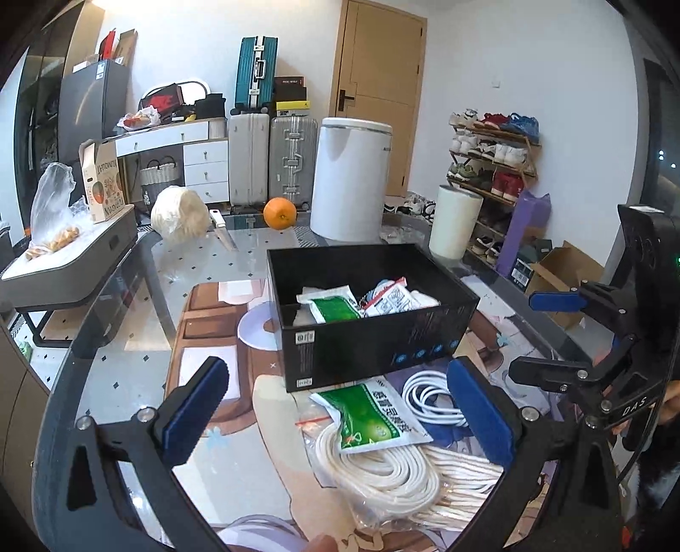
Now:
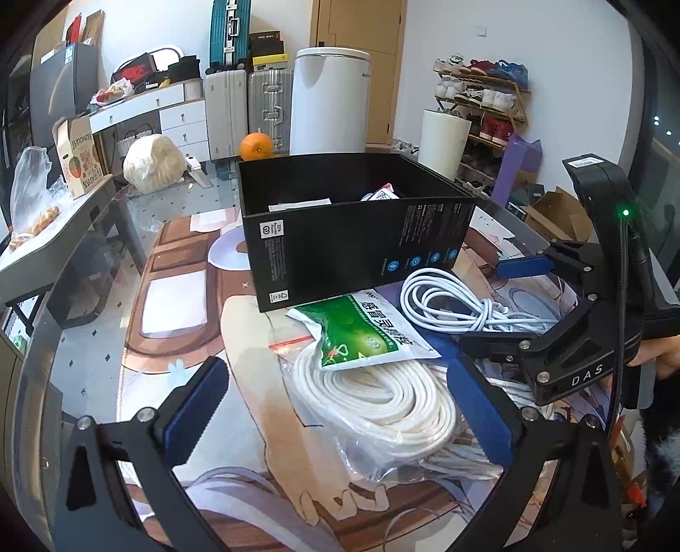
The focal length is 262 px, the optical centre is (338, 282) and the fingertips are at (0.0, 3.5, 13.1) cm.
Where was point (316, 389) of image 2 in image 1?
[334, 461]
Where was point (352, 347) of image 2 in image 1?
[365, 435]
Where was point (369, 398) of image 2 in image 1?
[374, 471]
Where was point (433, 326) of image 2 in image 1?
[428, 419]
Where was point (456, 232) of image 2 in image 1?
[458, 327]
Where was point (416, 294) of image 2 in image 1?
[416, 393]
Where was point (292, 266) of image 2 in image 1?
[317, 361]
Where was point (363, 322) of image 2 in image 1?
[374, 411]
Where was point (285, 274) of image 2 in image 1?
[311, 368]
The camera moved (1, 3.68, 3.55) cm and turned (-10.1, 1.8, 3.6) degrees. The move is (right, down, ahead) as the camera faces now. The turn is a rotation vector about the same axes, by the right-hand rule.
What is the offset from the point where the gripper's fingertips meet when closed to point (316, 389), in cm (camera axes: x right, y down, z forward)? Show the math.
Same point in image 1: (334, 461)
Lens distortion: too large to triangulate
Depth by eye ≈ 11.6 cm
Right of the camera ≈ -1.0 cm
Down from the camera ≈ 5.1 cm
From the fingertips = (right, down, depth) - fingertips = (-1.0, 5.1, 11.6) - (0.0, 3.5, 13.1) = (-1.0, 1.6, -1.5) cm
Between the fingers? maybe
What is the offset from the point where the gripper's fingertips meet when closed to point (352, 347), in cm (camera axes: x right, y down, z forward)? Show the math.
Same point in image 1: (365, 435)
Lens distortion: too large to triangulate
Depth by eye ≈ 12.3 cm
Right of the camera ≈ 0.7 cm
Down from the camera ≈ 3.2 cm
From the fingertips = (right, down, depth) - fingertips = (0.7, 3.2, 12.3) - (0.0, 3.5, 13.1) = (0.7, -0.3, -0.8) cm
Between the fingers? yes
